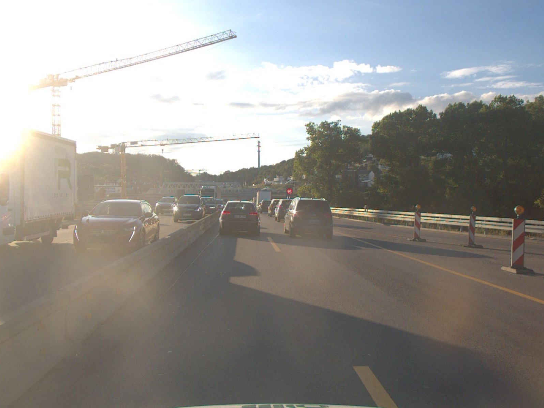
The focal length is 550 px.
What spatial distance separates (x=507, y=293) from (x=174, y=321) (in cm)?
576

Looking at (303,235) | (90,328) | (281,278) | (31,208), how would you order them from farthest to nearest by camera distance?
(303,235) → (31,208) → (281,278) → (90,328)

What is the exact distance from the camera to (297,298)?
8.51m

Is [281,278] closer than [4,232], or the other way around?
[281,278]

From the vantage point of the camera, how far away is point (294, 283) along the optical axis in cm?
1015

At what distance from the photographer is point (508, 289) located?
9782mm

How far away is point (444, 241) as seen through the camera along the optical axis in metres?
22.3

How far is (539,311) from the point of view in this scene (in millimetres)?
7922

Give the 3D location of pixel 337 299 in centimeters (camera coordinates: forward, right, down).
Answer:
(852, 101, 140)

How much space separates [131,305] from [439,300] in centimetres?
468

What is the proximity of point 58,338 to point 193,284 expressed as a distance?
191 inches

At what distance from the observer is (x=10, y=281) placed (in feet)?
32.0

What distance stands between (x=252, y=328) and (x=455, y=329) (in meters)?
2.44

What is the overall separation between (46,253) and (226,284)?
23.2 feet

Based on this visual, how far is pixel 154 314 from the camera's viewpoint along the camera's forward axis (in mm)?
7214

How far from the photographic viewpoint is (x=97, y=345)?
19.0ft

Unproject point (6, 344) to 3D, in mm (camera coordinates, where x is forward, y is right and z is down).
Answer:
(3876, -1894, 960)

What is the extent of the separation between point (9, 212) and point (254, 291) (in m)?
8.31

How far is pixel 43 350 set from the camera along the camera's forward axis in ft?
15.1

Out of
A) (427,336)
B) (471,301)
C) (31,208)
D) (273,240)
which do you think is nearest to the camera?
(427,336)

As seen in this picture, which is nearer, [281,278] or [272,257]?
[281,278]

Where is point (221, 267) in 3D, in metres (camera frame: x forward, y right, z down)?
(12.17, -1.13, 1.35)
